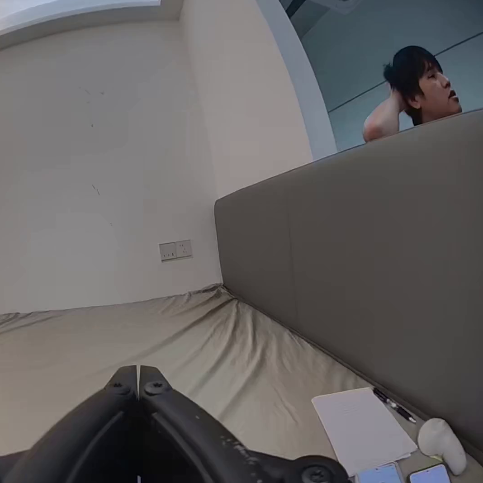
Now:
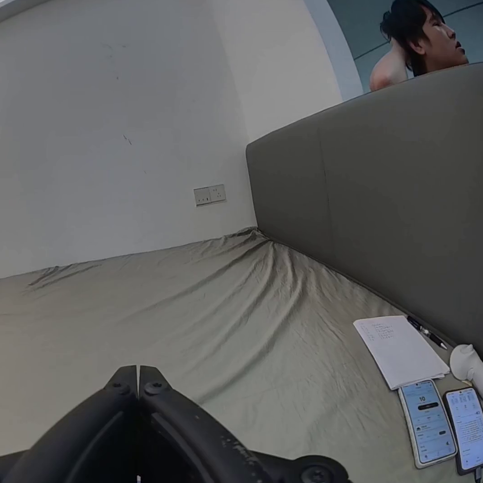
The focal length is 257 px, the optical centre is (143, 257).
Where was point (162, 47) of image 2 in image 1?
[140, 96]
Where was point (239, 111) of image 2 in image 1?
[211, 165]
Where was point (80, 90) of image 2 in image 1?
[55, 135]
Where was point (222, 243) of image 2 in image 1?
[185, 300]
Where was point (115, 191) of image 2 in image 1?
[80, 242]
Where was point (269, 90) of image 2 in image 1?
[240, 146]
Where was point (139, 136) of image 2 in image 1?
[108, 186]
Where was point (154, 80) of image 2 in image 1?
[129, 130]
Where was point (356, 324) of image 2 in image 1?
[315, 400]
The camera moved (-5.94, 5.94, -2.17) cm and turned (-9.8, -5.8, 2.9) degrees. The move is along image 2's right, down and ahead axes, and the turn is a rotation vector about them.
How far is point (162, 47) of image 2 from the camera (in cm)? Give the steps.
Match in image 1: (140, 96)
Lens distortion: too large to triangulate
Depth ≈ 117.9 cm
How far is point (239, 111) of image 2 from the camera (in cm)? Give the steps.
Match in image 1: (211, 165)
Lens distortion: too large to triangulate
Depth ≈ 125.5 cm
